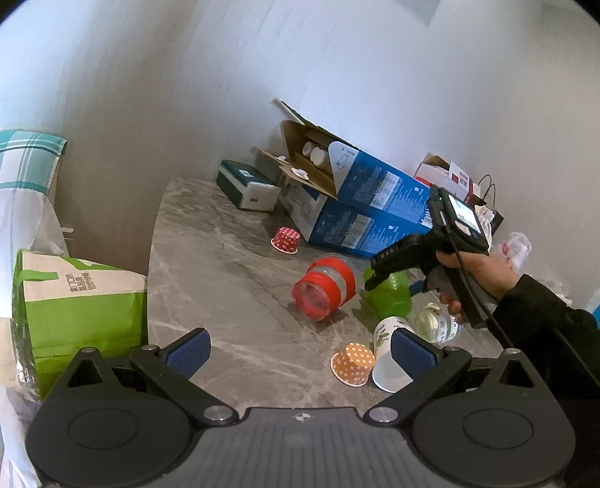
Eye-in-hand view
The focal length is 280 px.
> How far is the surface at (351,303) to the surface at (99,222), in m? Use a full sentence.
The actual distance between the surface at (351,303) and the surface at (99,222) is close to 0.627 metres.
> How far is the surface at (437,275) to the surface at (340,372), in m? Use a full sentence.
The actual distance between the surface at (437,275) and the surface at (340,372) is close to 0.170 metres.
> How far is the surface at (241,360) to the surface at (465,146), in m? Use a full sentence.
The actual distance between the surface at (241,360) and the surface at (465,146) is close to 1.084 metres.
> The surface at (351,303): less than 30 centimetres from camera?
No.
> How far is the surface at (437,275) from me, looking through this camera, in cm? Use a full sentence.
The surface at (437,275) sits 32.3 centimetres from the camera.
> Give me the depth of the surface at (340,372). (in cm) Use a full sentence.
The surface at (340,372) sits 28.3 centimetres from the camera.
